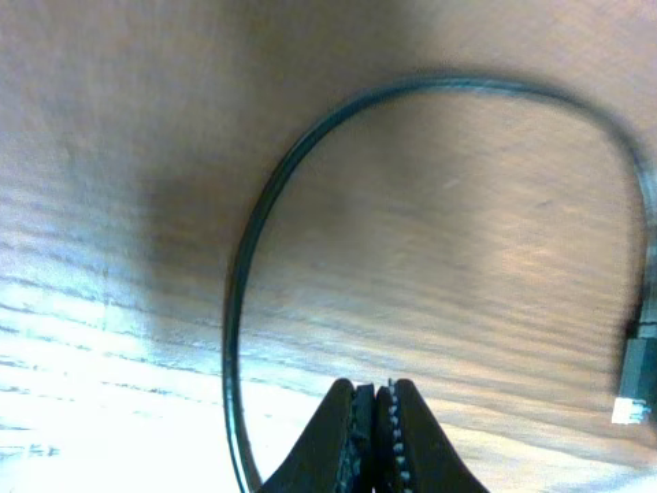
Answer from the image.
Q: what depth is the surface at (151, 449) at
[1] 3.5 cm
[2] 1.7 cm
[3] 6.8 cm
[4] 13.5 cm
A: 4
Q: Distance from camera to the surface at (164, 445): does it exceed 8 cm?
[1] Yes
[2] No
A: 1
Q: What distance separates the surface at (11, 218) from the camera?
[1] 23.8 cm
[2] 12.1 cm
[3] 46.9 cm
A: 2
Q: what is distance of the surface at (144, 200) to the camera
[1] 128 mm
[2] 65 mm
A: 1
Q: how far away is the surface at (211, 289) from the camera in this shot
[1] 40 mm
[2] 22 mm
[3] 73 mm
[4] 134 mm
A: 4
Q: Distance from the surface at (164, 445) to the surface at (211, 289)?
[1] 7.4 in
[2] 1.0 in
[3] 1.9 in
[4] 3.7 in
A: 3
